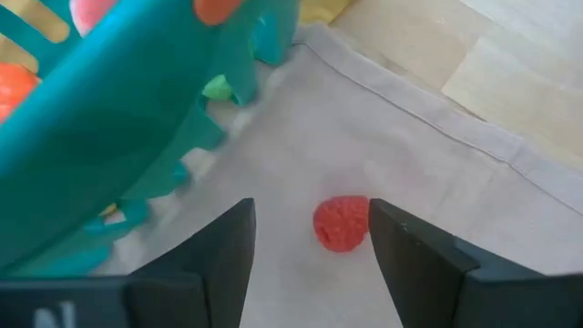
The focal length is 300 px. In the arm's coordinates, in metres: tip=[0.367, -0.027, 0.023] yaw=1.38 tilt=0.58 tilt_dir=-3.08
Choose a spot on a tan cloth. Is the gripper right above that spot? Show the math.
Tan cloth: pixel (419, 137)
Spot straight below the gripper: (324, 216)
Error right in the picture ≈ 0.047 m
Error up in the picture ≈ 0.038 m
Picture right, in the arm's axes = (cos(yaw), sin(yaw)) = (cos(1.38), sin(1.38)) = (0.190, 0.982)
Picture up, in the arm's axes = (-sin(yaw), cos(yaw)) = (-0.982, 0.190)
Move = error right · picture right + error up · picture up = 0.047 · (0.190, 0.982) + 0.038 · (-0.982, 0.190) = (-0.028, 0.053) m
Target = tip + move = (0.367, -0.027) + (-0.028, 0.053) = (0.339, 0.026) m
Length of the move = √((-0.028)² + 0.053²) = 0.060 m
Lined up (within 0.02 m)? 0.060 ≥ 0.02, so no
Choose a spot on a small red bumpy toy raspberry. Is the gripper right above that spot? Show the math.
Small red bumpy toy raspberry: pixel (342, 223)
Spot straight below the gripper: (324, 216)
Error right in the picture ≈ 0.009 m
Error up in the picture ≈ -0.002 m
Picture right, in the arm's axes = (cos(yaw), sin(yaw)) = (cos(1.38), sin(1.38)) = (0.190, 0.982)
Picture up, in the arm's axes = (-sin(yaw), cos(yaw)) = (-0.982, 0.190)
Move = error right · picture right + error up · picture up = 0.009 · (0.190, 0.982) + (-0.002) · (-0.982, 0.190) = (0.004, 0.008) m
Target = tip + move = (0.367, -0.027) + (0.004, 0.008) = (0.371, -0.019) m
Length of the move = √(0.004² + 0.008²) = 0.009 m
Lined up (within 0.02 m)? 0.009 < 0.02, so yes
